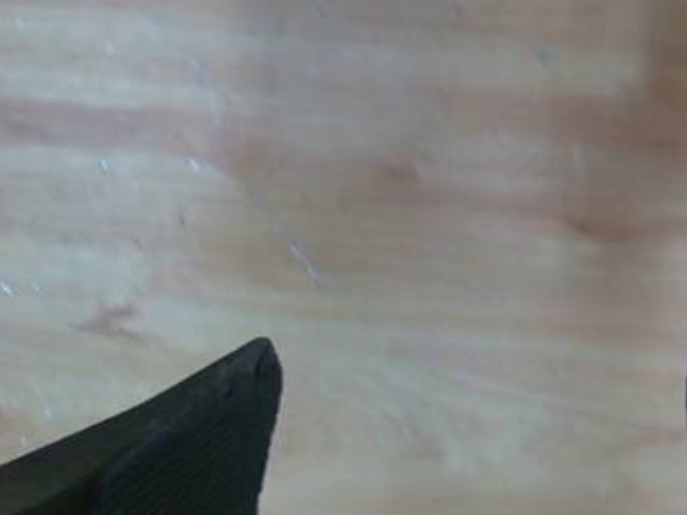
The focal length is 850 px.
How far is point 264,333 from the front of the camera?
0.279 meters

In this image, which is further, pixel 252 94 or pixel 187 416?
pixel 252 94

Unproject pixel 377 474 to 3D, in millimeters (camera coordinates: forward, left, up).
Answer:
(283, -12, -71)

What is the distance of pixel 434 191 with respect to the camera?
24.6cm

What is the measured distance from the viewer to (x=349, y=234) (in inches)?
10.20

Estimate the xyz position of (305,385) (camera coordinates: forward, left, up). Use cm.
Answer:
(28.1, 1.0, -4.1)

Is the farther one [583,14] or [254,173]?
[254,173]

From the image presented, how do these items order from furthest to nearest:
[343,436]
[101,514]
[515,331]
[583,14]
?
[343,436], [515,331], [583,14], [101,514]

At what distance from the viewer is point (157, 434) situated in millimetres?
106

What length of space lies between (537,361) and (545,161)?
2.43 inches

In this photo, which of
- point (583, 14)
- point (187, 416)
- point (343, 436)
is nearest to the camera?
point (187, 416)

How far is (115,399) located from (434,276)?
120mm

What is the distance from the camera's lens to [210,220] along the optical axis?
0.894ft

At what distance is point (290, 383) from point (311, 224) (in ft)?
0.178

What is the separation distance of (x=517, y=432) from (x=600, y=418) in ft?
0.087

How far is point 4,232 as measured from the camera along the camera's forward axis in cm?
29.7

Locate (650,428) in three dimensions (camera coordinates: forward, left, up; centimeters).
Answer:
(24.8, -9.3, -5.3)

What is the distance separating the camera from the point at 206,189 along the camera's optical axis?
10.60 inches

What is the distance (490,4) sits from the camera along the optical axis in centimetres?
22.5

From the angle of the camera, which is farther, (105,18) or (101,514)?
(105,18)

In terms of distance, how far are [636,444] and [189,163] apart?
0.526ft

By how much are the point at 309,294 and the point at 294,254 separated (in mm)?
13

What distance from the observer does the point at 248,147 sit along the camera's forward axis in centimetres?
26.1
